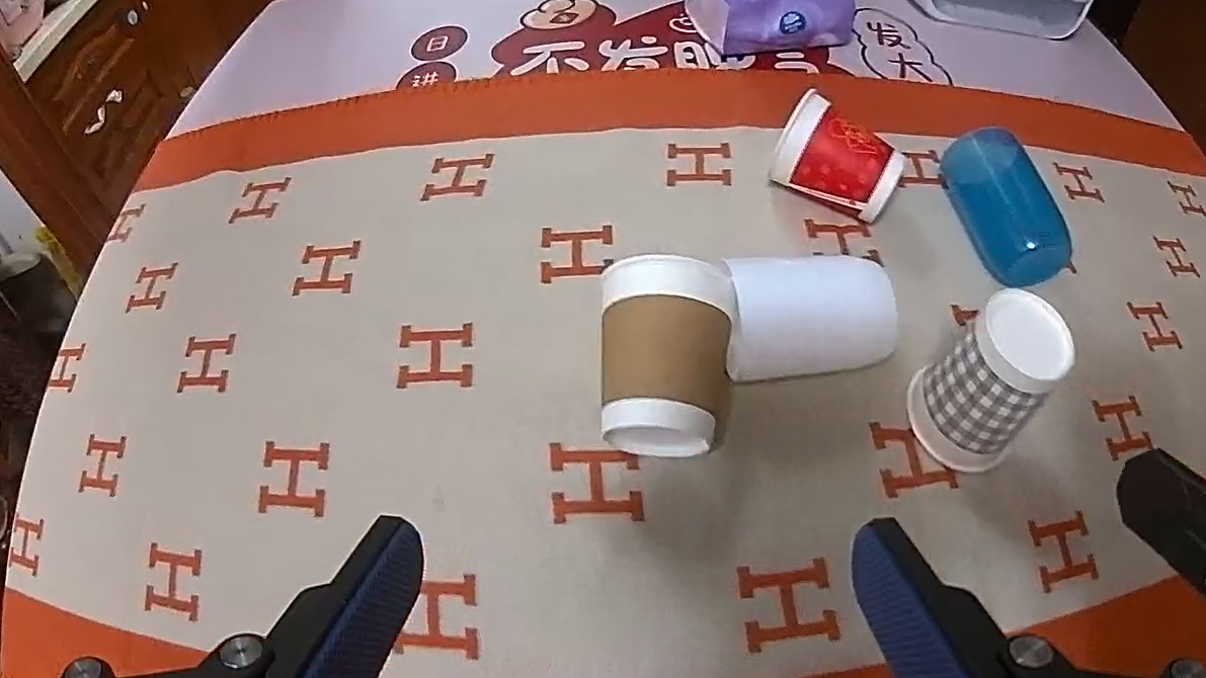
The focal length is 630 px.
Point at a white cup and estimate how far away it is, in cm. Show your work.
Position in the image: (809, 313)
Opposite edges: (809, 256), (813, 373)
Span in pixels = √((813 − 809)² + (373 − 256)²) = 117 px
Physical span ≈ 6.3 cm
Depth = focal length × physical span / span in pixels = 630 × 6.3 / 117 = 33.9 cm
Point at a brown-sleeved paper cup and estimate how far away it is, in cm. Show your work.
Position in the image: (668, 309)
Opposite edges: (668, 255), (668, 456)
Span in pixels = 456 − 255 = 201 px
Physical span ≈ 10.2 cm
Depth = focal length × physical span / span in pixels = 630 × 10.2 / 201 = 32.0 cm
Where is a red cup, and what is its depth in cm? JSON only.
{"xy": [826, 158], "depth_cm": 37.4}
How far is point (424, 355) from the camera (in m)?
0.36
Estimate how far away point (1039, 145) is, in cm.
47.1
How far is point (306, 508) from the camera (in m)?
0.31
